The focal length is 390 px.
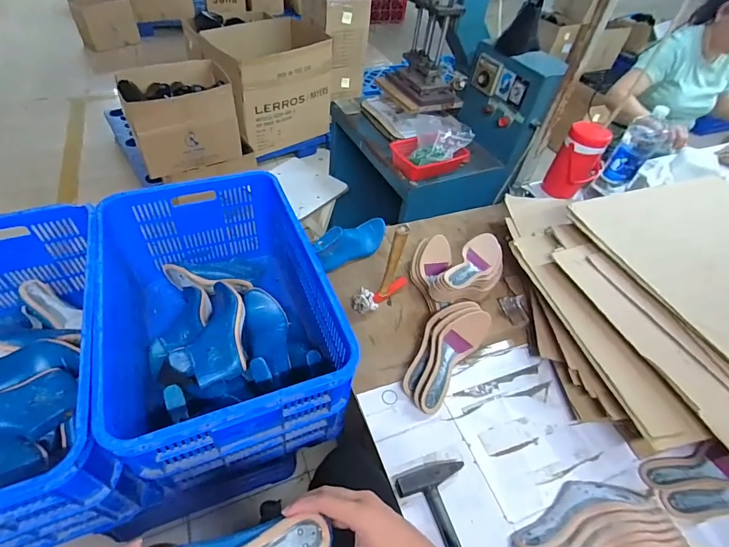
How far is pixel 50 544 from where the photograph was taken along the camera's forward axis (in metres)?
0.68

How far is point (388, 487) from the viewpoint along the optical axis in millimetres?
685

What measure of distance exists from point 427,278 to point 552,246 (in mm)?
305

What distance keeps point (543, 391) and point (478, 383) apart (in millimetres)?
133

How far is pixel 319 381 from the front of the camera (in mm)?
661

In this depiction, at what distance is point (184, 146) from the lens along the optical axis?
1820 mm

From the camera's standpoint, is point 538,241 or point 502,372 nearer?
point 502,372

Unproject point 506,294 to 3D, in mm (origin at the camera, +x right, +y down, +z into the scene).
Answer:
(361, 52, 1027)

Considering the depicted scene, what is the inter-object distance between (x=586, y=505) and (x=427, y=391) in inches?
11.78

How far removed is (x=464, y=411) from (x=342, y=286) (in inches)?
15.32

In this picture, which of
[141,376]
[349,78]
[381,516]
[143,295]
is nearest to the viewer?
[381,516]

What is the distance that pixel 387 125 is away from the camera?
138.9 cm

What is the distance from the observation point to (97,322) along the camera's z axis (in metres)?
0.66

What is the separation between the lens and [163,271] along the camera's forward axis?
1.07 metres

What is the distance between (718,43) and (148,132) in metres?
2.38

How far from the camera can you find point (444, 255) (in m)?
1.00

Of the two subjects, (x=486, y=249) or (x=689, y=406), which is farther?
(x=486, y=249)

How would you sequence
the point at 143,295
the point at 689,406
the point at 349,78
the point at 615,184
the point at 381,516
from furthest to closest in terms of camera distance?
1. the point at 349,78
2. the point at 615,184
3. the point at 143,295
4. the point at 689,406
5. the point at 381,516

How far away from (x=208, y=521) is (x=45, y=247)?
1.00m

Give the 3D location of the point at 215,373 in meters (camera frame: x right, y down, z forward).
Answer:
(-0.298, 0.198, 0.771)

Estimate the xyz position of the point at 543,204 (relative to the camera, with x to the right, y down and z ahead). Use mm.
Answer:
(468, -185, 1051)

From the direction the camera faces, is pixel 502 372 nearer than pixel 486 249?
Yes

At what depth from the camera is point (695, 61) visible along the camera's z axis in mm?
1580
